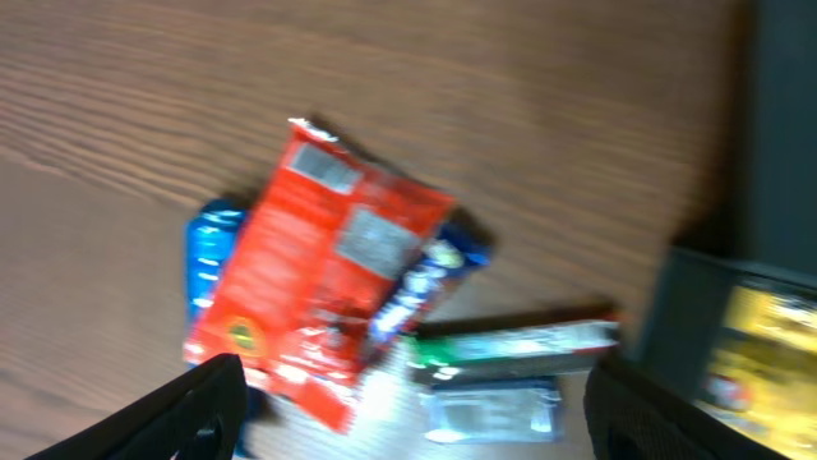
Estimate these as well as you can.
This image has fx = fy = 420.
Prompt: How far past the fingertips, in the pointing direction, is the red snack bag at (345, 217)? [inches] Round it. Say it as you would aloud.
Response: six inches

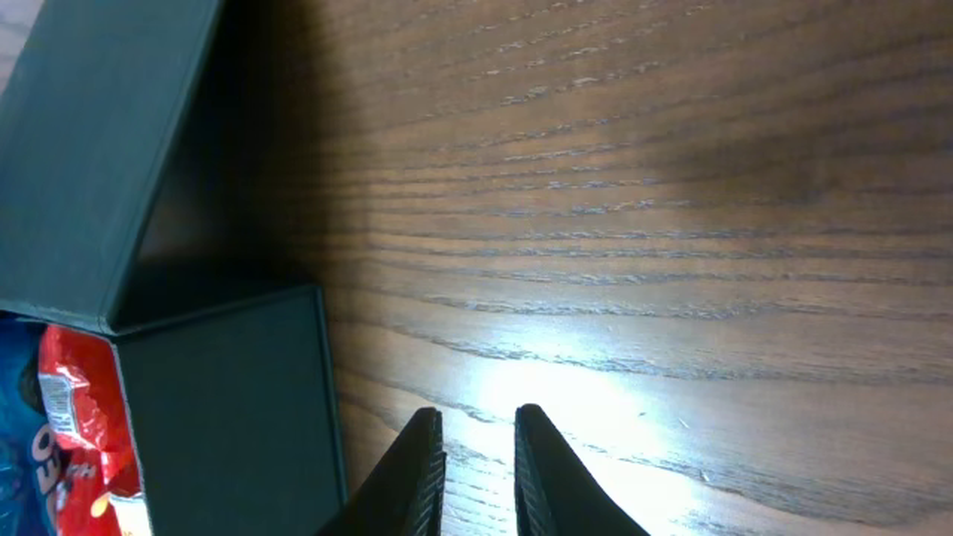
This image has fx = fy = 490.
Prompt: How far past the fingertips, in the pointing direction, is the blue snack pack at (32, 462)? [inches] Round it. Say it as you would aloud.
Response: four inches

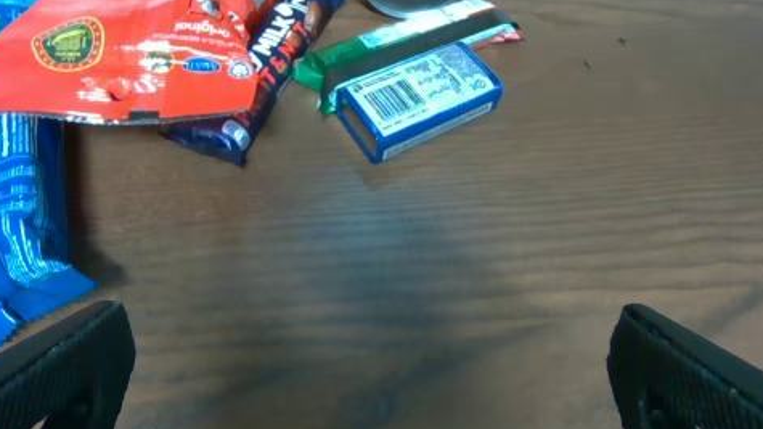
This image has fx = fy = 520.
Prompt: How far past the fingertips, in the pointing direction, is the red snack bag at (122, 52)? [inches] Round it. Say it as you would aloud.
Response: five inches

